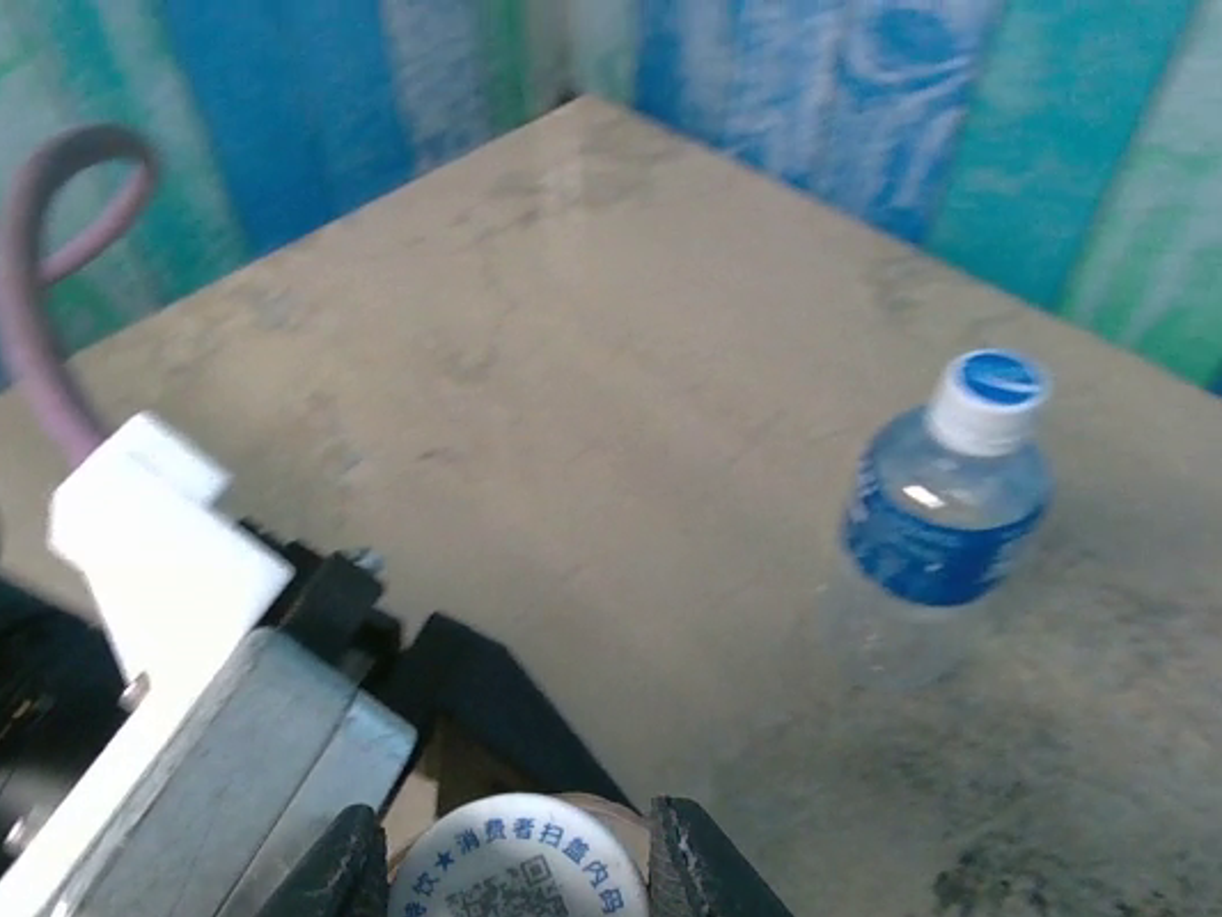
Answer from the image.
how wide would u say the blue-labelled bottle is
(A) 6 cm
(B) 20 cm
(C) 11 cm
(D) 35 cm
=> (A) 6 cm
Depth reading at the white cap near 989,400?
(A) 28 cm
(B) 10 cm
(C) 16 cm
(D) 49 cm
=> (A) 28 cm
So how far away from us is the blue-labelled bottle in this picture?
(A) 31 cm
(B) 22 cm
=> (A) 31 cm
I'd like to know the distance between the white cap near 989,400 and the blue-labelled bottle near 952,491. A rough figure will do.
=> 4 cm
